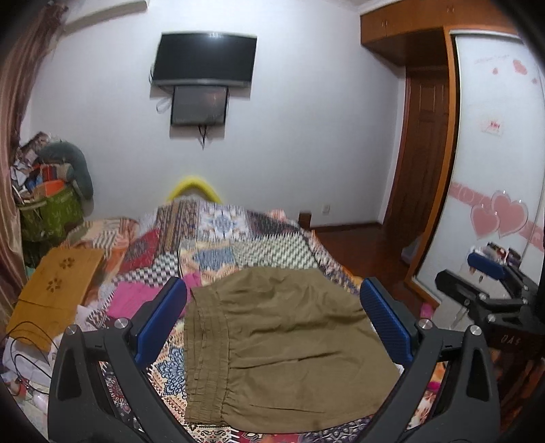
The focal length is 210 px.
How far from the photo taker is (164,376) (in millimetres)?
241

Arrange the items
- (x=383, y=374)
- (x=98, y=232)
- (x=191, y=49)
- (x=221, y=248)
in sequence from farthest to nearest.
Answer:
1. (x=191, y=49)
2. (x=98, y=232)
3. (x=221, y=248)
4. (x=383, y=374)

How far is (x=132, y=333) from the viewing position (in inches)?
2.41

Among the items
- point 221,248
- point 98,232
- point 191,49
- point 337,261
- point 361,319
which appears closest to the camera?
point 361,319

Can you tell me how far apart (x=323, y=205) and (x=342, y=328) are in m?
1.741

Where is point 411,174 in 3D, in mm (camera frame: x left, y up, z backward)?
(-1524, 491, -1920)

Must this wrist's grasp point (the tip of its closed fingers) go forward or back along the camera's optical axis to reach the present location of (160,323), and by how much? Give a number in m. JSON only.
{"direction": "back", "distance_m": 0.050}

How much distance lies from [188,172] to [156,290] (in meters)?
1.170

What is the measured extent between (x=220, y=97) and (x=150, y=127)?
1.825 ft

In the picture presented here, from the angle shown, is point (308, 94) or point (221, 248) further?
point (308, 94)

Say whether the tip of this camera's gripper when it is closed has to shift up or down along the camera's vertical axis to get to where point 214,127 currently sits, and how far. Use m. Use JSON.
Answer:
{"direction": "up", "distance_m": 0.717}

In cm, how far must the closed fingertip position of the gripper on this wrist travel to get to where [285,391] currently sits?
21.9

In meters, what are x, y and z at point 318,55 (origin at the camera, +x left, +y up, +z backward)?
(-0.397, 1.447, -1.395)

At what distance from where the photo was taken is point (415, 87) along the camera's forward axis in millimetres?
1620

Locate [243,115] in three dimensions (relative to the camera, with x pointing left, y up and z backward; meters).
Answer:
(0.229, 0.791, -1.441)

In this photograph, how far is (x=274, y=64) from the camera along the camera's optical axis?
1.335m

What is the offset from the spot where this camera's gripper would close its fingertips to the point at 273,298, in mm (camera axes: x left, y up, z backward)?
(0, -146, -329)

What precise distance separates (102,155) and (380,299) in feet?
5.882

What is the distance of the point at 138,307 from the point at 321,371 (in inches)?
16.84

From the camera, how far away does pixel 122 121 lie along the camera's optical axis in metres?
1.116

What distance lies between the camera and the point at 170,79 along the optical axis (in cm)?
108.0

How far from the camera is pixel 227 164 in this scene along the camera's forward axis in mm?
1558

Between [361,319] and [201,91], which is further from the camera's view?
[201,91]

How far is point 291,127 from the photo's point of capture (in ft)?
5.298

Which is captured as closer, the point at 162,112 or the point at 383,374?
the point at 383,374

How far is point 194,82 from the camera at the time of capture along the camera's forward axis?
115.0cm

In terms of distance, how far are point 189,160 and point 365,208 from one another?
1.951 meters
